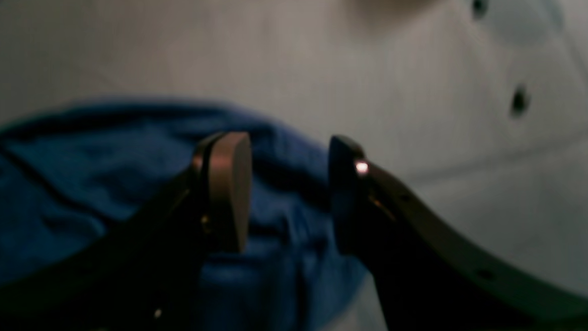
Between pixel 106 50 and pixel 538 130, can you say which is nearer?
pixel 538 130

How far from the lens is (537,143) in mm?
188

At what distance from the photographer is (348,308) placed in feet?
0.584

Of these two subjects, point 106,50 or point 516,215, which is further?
point 106,50

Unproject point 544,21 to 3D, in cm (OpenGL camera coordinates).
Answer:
(18.8, 10.8, -21.0)

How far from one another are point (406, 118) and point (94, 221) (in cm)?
25.3

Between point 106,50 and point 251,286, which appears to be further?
point 106,50

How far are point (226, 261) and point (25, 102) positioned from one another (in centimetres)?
27.1

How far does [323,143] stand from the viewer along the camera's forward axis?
8.18 inches

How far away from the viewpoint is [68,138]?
242 mm

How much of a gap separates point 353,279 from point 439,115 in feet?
0.426

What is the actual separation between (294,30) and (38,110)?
259mm

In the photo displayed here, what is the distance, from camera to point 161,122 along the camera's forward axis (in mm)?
233

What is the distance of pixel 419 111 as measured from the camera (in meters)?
0.204

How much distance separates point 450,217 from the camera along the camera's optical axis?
183mm

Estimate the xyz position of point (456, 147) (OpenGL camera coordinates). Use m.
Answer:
(0.112, 0.012, -0.194)

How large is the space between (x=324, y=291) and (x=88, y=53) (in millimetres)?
310

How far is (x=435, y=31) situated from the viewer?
219mm

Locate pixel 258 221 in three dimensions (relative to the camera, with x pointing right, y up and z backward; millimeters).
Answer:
(-25, -39, -194)

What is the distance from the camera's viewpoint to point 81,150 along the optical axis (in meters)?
0.235

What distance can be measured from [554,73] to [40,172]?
411 millimetres
